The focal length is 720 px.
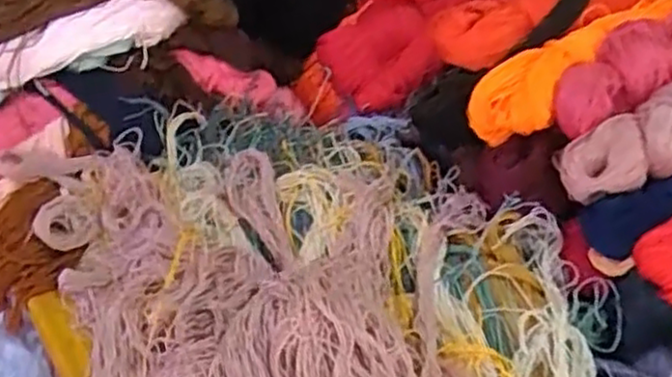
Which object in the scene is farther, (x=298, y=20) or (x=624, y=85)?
(x=298, y=20)

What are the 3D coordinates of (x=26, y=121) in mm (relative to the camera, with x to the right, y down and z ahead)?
(-312, -68, 704)

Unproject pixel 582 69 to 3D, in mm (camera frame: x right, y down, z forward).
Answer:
(206, -100, 612)

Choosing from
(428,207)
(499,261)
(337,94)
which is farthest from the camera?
(337,94)

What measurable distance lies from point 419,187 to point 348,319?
208 millimetres

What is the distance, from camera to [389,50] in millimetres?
773

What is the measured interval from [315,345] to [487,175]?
0.223 metres

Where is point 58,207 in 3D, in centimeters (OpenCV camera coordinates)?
(-26.0, 1.8, 66.2)

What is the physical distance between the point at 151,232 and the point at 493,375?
328 mm

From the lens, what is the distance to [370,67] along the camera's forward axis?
78.3 cm

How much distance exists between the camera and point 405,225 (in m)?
0.665

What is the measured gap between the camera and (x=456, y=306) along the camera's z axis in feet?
1.954

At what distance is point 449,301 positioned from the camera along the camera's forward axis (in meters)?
0.597

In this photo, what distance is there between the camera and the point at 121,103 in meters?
0.717

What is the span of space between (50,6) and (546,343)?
0.572 metres

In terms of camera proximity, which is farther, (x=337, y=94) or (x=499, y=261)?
(x=337, y=94)

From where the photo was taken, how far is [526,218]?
628 millimetres

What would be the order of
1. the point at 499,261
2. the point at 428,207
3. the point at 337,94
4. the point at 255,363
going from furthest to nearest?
the point at 337,94, the point at 428,207, the point at 499,261, the point at 255,363

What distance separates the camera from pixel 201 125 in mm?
759

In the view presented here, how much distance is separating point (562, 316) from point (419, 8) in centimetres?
34.8

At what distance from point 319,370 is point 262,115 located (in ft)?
1.149

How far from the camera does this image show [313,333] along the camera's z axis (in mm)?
529

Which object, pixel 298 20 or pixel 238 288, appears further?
pixel 298 20
